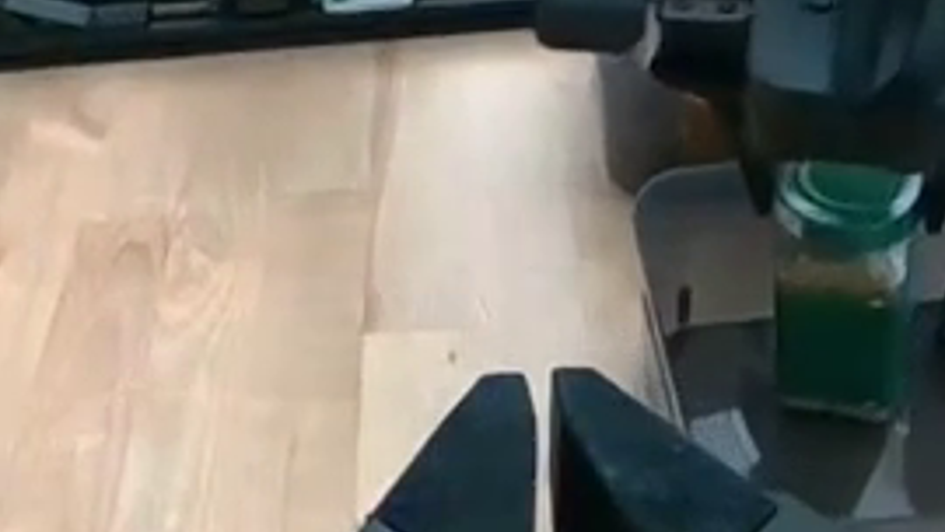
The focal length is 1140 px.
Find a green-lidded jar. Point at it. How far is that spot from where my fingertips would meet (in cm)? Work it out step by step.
Where the fingertips would meet: pixel (529, 422), depth ≈ 10.9 cm
Green-lidded jar: pixel (845, 211), depth ≈ 35.1 cm
Ahead = object depth - fingertip depth = 35.1 - 10.9 = 24.2 cm
Right of the fingertips ≈ 12.2 cm
Down from the fingertips ≈ -2.4 cm
Straight-line distance = sqrt(ahead^2 + right^2 + down^2) = sqrt(24.2^2 + 12.2^2 + (-2.4)^2) = 27.2 cm
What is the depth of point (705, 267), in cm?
44.8
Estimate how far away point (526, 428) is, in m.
0.092
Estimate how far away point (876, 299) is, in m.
0.367
